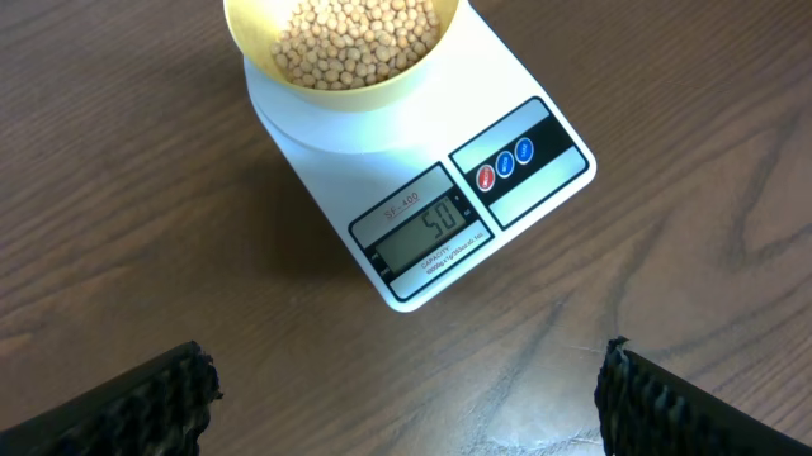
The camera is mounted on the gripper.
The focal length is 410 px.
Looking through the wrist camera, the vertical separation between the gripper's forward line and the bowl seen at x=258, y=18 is 7.7 cm up.
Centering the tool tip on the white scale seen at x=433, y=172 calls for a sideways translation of 1.4 cm right.
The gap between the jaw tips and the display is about 15.1 cm.
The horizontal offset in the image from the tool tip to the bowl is 7.8 cm left.
